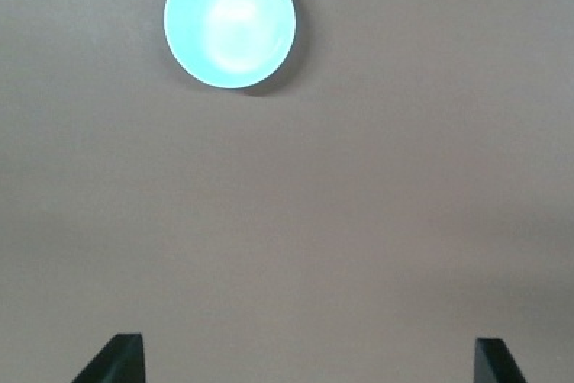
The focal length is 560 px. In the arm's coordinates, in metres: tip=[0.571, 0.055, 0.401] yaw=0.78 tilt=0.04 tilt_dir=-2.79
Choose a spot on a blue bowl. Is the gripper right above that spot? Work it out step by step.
Blue bowl: pixel (229, 22)
Going straight down, the gripper lands at: (351, 164)
Gap right in the image ≈ -0.115 m
Gap up in the image ≈ 0.142 m
Image right, in the arm's axes = (cos(yaw), sin(yaw)) = (cos(0.78), sin(0.78)) = (0.711, 0.703)
Image up, in the arm's axes = (-sin(yaw), cos(yaw)) = (-0.703, 0.711)
Move = gap right * image right + gap up * image up = -0.115 * (0.711, 0.703) + 0.142 * (-0.703, 0.711) = (-0.182, 0.020) m
New position = tip + move = (0.571, 0.055) + (-0.182, 0.020) = (0.389, 0.075) m
Distance to move = sqrt((-0.182)^2 + 0.020^2) = 0.183 m
Lined up (within 0.02 m)? 0.183 >= 0.02, so no
